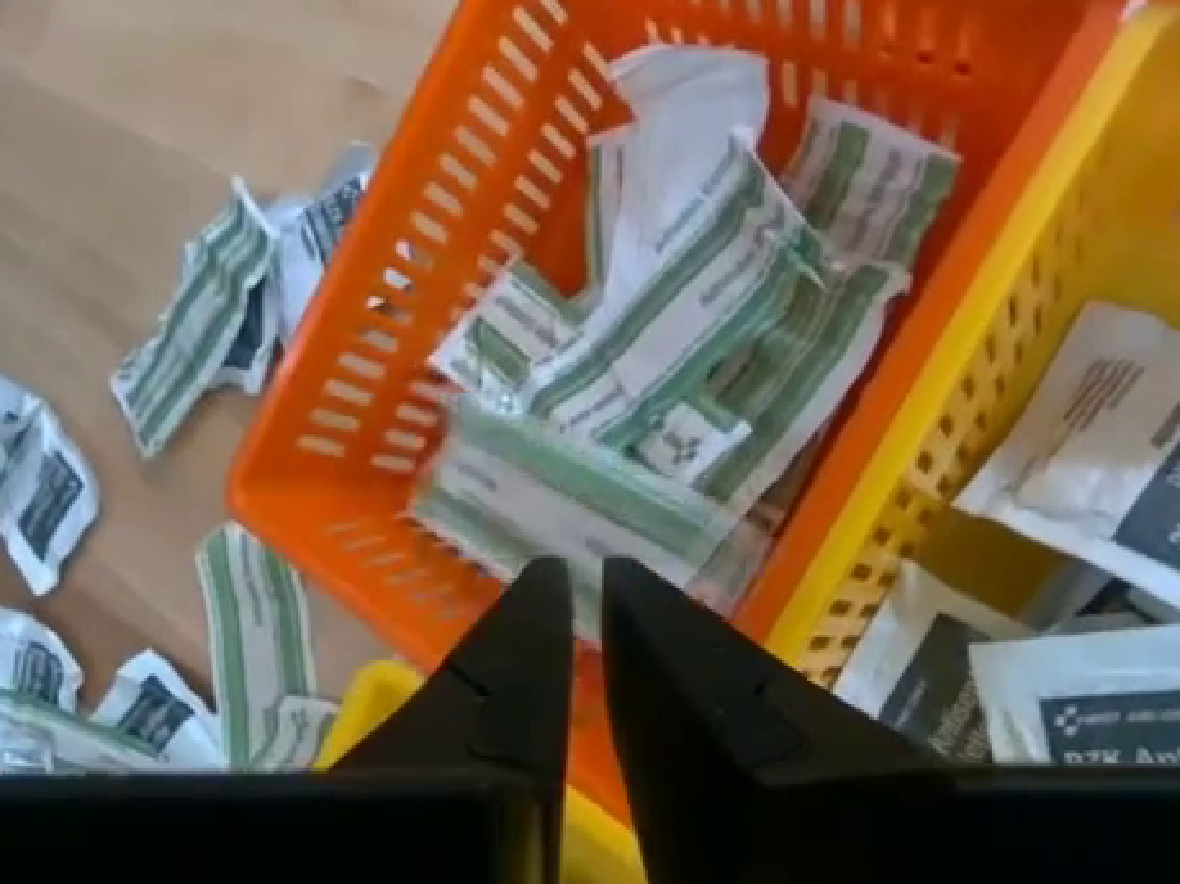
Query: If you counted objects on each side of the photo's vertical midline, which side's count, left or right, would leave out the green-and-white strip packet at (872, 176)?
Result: left
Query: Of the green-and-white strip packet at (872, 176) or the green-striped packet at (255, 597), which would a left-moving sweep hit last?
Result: the green-striped packet
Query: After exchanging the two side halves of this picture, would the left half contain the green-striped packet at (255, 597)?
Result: no
